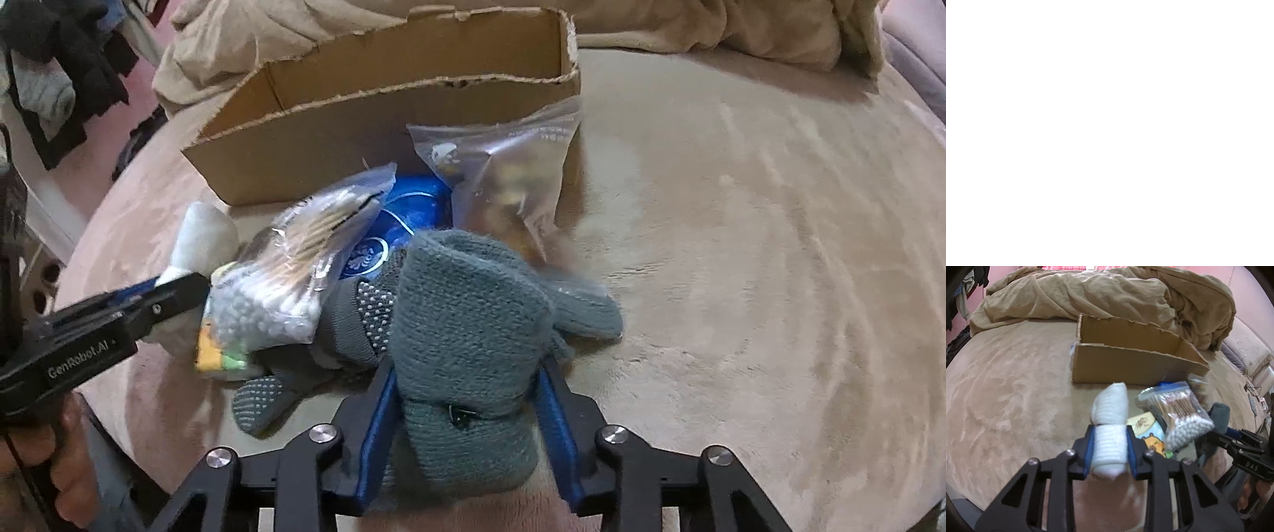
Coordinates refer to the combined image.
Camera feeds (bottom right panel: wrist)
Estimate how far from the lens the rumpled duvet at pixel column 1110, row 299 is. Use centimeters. 28 cm.
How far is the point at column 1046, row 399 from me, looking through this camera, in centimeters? 15 cm.
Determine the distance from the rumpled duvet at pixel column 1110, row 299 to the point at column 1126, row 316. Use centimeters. 7 cm.
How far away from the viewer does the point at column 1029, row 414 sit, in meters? 0.14 m.
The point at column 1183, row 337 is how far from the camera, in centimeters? 40 cm.
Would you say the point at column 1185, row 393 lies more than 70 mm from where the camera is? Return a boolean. True
